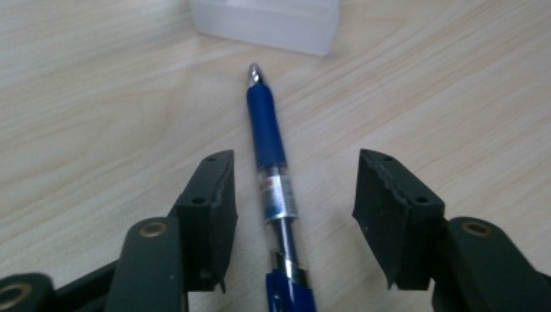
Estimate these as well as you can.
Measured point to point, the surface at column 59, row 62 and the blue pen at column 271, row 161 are 4.5 inches apart.
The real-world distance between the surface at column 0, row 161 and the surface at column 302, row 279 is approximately 4.9 inches.
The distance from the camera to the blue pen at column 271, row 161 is 4.7 inches.
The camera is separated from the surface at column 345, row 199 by 4.8 inches.
